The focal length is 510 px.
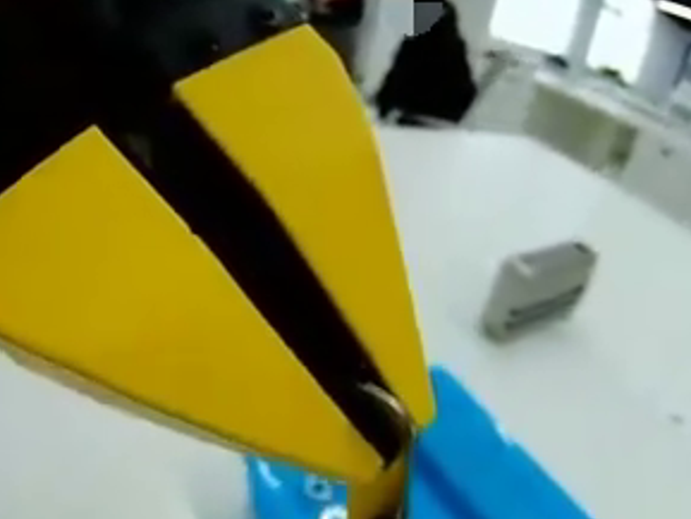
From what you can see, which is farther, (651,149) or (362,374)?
(651,149)

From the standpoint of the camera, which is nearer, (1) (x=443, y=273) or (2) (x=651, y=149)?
(1) (x=443, y=273)

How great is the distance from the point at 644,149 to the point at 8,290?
8.919 ft

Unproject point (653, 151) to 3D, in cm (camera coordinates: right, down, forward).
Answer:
(153.7, -56.3, 216.0)

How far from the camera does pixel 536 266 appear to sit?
377 mm

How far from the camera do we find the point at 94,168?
0.042 m

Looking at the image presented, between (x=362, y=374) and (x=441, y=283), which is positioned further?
(x=441, y=283)

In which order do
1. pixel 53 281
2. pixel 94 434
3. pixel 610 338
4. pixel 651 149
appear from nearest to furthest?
1. pixel 53 281
2. pixel 94 434
3. pixel 610 338
4. pixel 651 149

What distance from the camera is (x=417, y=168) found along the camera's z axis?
0.734m

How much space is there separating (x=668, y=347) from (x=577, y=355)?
137 mm

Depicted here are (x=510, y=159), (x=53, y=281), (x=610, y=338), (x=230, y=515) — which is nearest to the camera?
(x=53, y=281)

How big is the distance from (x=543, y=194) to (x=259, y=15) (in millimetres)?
786

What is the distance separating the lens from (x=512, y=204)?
693mm

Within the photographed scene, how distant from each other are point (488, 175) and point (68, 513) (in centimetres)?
74.1

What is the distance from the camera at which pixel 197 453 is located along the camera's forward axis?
25.7 centimetres

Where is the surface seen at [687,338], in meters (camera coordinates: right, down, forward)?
(0.378, 0.084, 0.463)

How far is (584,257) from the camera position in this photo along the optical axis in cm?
40.8

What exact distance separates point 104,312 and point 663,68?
640.3cm

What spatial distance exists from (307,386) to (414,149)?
0.808 metres

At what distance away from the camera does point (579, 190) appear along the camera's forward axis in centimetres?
84.0

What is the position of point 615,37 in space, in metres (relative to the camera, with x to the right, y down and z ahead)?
(2.912, -2.493, 4.585)

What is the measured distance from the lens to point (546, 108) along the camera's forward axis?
2881 mm

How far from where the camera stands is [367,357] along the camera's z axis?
2.15 inches
